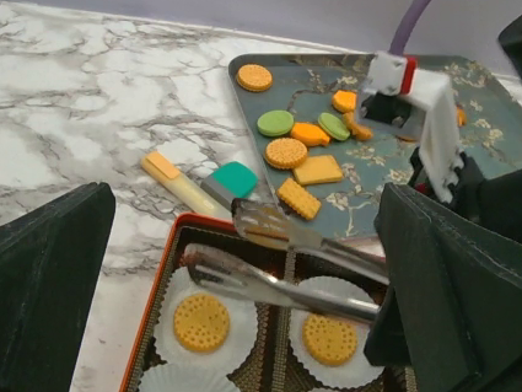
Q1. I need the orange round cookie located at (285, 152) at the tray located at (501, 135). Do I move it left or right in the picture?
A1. right

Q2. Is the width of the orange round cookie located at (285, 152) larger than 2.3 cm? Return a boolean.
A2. true

